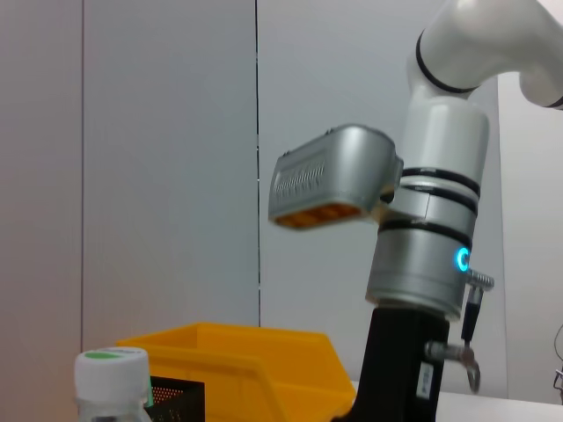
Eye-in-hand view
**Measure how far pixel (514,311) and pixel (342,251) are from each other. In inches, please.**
approx. 53.7 in

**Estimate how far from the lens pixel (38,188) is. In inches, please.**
approx. 21.9 in

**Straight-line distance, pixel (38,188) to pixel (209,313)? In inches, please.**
approx. 13.4 in

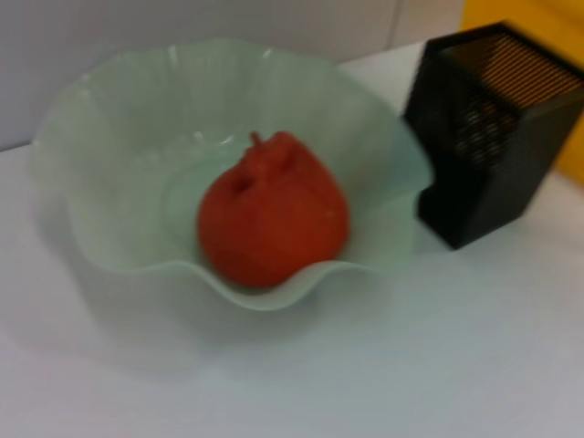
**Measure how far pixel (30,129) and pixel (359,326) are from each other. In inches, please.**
approx. 11.2 in

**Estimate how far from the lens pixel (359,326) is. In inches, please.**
approx. 14.3 in

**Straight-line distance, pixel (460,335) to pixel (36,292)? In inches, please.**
approx. 10.7 in

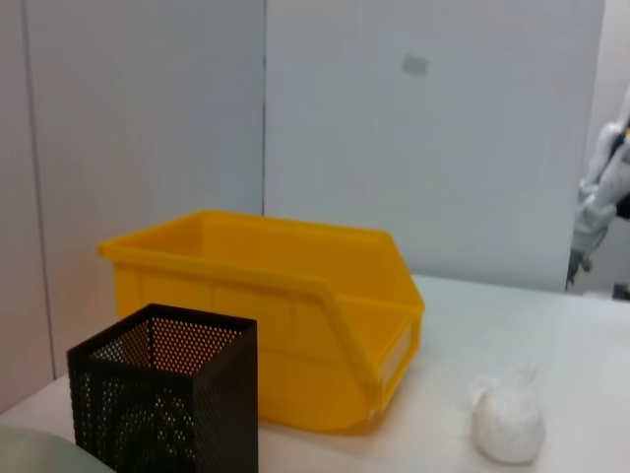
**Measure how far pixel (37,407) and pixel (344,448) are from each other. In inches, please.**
approx. 9.0 in

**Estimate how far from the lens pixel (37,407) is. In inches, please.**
approx. 17.7 in

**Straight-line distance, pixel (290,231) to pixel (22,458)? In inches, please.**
approx. 10.9 in

